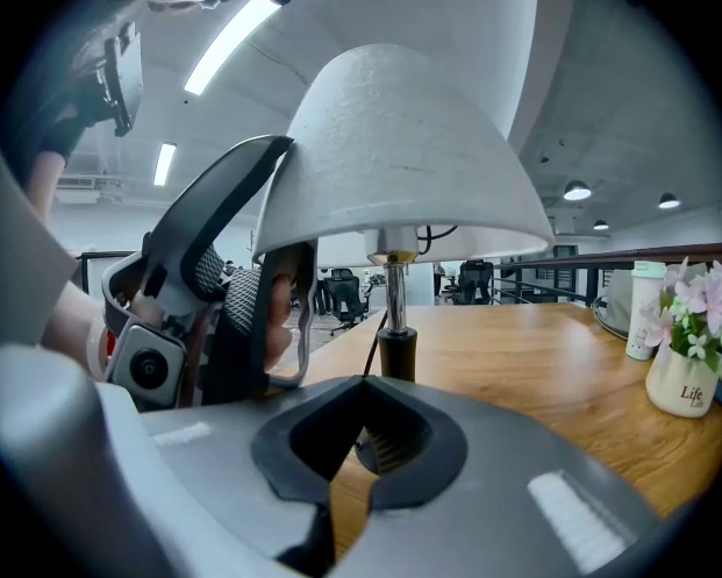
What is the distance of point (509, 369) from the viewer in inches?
9.48

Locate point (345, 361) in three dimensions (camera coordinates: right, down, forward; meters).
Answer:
(-0.034, 0.161, 0.376)

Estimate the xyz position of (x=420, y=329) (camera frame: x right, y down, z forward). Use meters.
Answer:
(0.187, 0.129, 0.532)

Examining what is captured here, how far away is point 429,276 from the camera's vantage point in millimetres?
3942

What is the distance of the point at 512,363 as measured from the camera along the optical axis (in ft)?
0.84

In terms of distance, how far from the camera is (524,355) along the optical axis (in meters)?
0.27

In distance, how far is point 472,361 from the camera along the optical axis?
0.976 ft

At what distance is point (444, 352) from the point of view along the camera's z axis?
0.36m

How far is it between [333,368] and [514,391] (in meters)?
0.33

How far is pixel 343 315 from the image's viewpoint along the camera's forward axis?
8.010 feet

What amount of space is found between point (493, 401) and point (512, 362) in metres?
0.13

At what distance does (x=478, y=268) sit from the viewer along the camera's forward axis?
233.8 centimetres

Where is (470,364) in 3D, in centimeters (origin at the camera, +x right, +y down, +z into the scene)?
(20.9, 14.6, 28.8)

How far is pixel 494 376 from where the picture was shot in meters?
0.23
